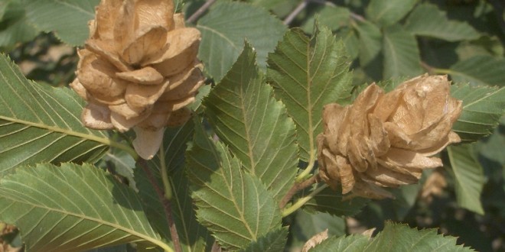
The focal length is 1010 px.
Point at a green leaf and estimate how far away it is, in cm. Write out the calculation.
Position in the image: (254, 124)
Edges: (231, 68), (285, 193)
Size in the image = √((285 - 231)² + (193 - 68)²) = 136 px
Physical size ≈ 4.0 cm
Depth = focal length · physical size / size in the image = 1010 · 4.0 / 136 = 29.7 cm
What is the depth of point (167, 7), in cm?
26.3
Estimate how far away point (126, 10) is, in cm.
25.4
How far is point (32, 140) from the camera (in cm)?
29.5
